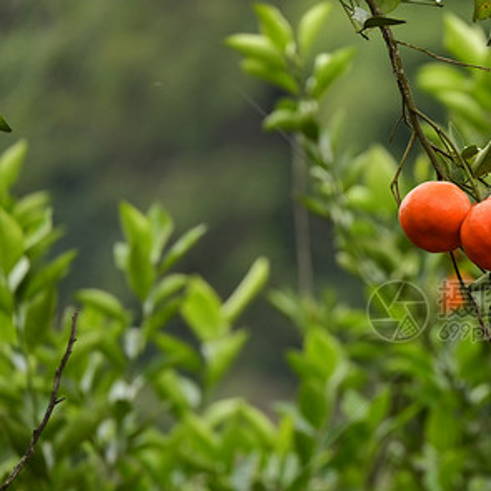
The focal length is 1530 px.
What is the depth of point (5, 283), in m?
1.471
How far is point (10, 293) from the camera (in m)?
1.472
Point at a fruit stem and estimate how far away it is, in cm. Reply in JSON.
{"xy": [470, 298], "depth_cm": 102.6}
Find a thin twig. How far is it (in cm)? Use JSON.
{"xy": [441, 57], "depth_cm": 100.8}
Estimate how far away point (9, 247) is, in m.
1.454
